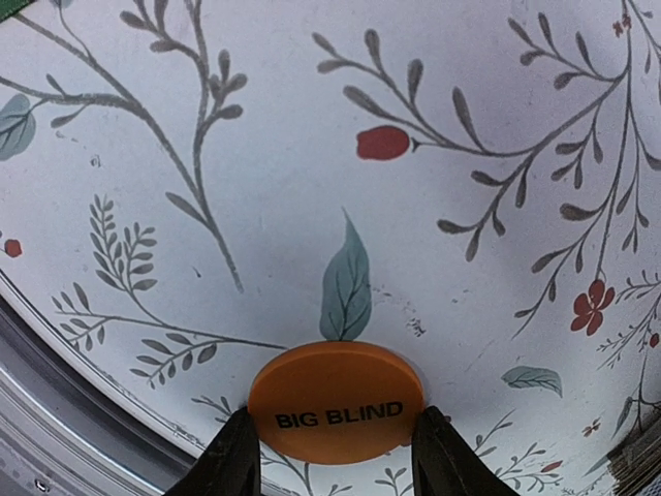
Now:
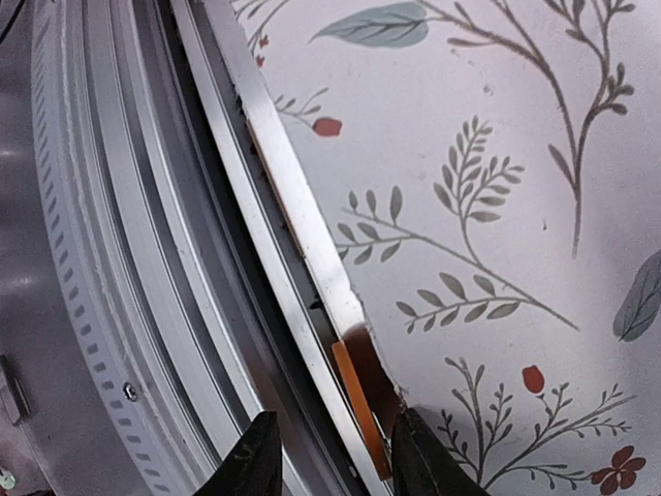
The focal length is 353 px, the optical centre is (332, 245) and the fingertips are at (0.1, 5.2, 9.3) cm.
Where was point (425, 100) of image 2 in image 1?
[56, 197]
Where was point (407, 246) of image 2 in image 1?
[109, 327]
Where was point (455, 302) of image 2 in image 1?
[167, 358]
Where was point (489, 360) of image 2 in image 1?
[224, 391]
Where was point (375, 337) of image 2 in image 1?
[136, 398]
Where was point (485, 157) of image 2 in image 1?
[119, 231]
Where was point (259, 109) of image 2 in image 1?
out of view
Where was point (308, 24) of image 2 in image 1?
out of view
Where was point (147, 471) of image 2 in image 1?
out of view
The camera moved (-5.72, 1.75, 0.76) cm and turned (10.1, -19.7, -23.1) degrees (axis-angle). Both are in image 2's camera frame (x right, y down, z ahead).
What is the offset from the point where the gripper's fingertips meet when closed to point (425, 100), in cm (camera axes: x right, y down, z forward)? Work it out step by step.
In image 1: (56, 197)
Lens distortion: too large to triangulate
Estimated depth ≈ 8.1 cm
Right of the camera ≈ 2.3 cm
Down from the camera ≈ -3.6 cm
Offset = (right, down, depth) - fingertips = (2.3, -3.6, 8.1) - (0.1, 5.2, 9.3) = (2.2, -8.8, -1.2) cm
Would the fingertips close on that exact spot? no
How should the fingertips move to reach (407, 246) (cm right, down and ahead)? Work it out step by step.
In image 1: (109, 327)
Lens distortion: too large to triangulate
Estimated depth ≈ 8.8 cm
Right of the camera = (x - centre x) * depth / focal length = (407 - 332) * 8.8 / 353 = 1.9 cm
Down from the camera = (y - centre y) * depth / focal length = (246 - 245) * 8.8 / 353 = 0.0 cm
Offset = (right, down, depth) - fingertips = (1.9, 0.0, 8.8) - (0.1, 5.2, 9.3) = (1.8, -5.2, -0.5) cm
Would the fingertips close on that exact spot? no
